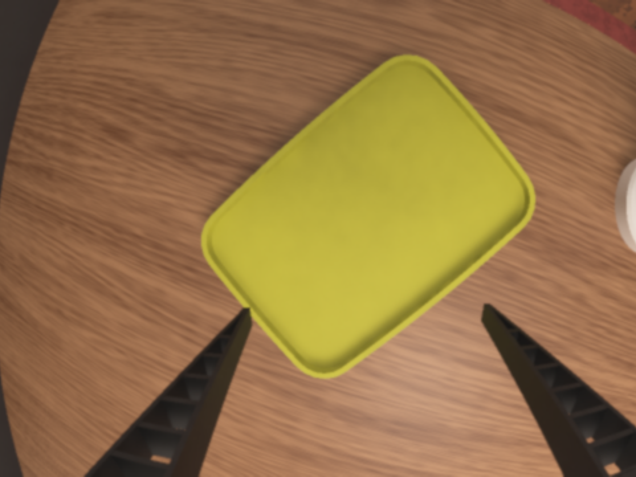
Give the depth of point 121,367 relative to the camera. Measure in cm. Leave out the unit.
31.6
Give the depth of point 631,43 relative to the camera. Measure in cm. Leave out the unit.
89.1
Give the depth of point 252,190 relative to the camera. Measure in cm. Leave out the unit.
27.1
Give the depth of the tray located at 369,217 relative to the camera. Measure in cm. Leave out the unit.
25.8
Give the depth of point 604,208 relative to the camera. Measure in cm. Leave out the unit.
22.7
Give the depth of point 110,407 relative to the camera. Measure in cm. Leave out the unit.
32.7
